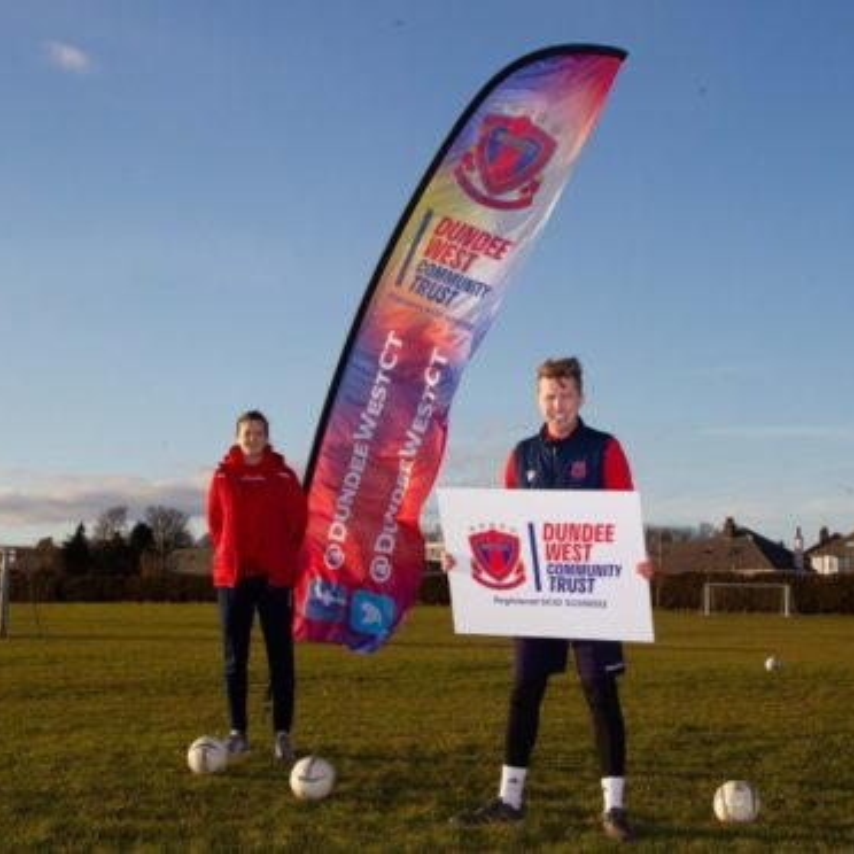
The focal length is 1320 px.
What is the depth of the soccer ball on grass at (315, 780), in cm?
775.8
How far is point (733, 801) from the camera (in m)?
7.199
